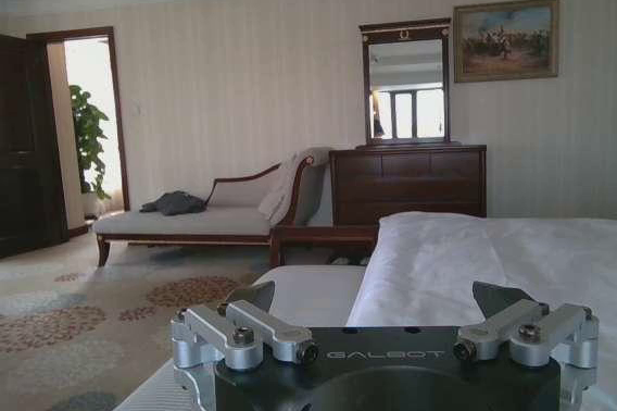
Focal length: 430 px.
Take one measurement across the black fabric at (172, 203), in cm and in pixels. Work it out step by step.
Real span ≈ 52.6 cm
Edge pixels: (141, 207), (202, 200)
Span in pixels = √((202 − 141)² + (207 − 200)²) = 61 px
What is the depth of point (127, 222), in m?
3.194
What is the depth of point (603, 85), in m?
3.181
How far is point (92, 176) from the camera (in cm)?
449.1
